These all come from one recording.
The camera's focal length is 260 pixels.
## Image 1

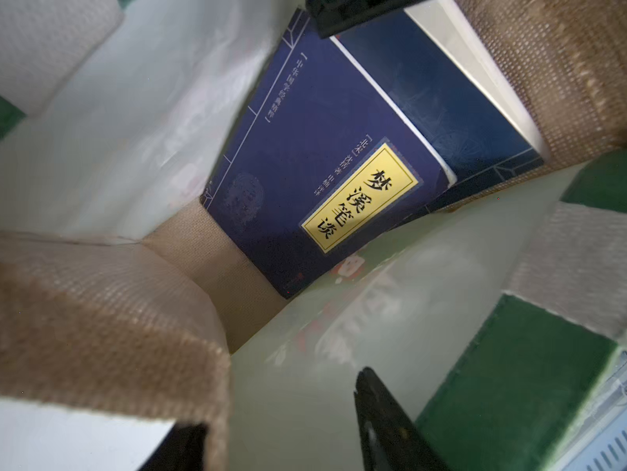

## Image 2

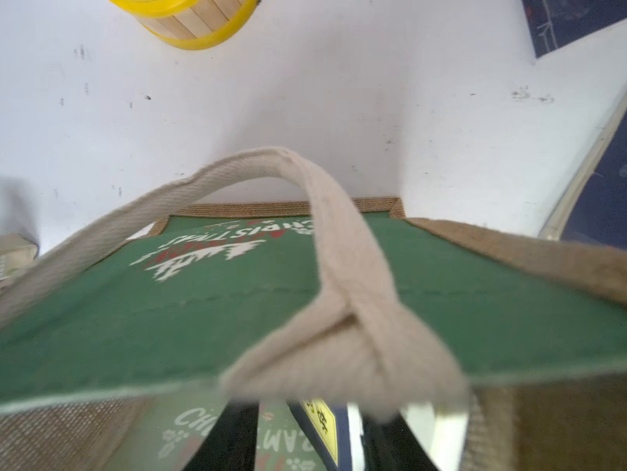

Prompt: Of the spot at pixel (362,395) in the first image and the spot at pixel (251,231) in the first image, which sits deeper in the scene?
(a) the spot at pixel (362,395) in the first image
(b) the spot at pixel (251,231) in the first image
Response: (b)

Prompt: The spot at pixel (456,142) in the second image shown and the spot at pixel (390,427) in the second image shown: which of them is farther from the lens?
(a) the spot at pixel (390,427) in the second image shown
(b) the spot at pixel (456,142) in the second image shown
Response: (b)

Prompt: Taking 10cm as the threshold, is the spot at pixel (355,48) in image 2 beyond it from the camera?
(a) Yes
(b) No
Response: (a)

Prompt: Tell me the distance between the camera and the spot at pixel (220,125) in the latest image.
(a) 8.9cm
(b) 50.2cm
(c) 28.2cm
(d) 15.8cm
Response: (c)

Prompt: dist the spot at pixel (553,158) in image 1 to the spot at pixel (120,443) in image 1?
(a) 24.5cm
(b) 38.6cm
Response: (b)

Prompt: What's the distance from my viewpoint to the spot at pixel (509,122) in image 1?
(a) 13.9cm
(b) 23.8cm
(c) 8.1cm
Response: (a)

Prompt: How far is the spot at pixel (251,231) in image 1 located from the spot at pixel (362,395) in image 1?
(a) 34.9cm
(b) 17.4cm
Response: (b)

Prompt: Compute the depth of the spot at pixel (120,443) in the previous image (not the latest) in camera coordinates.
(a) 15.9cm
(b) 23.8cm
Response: (b)

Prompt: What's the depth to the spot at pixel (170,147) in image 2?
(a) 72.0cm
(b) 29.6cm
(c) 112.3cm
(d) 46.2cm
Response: (b)

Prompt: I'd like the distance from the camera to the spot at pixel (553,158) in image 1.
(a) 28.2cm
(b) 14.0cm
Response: (b)

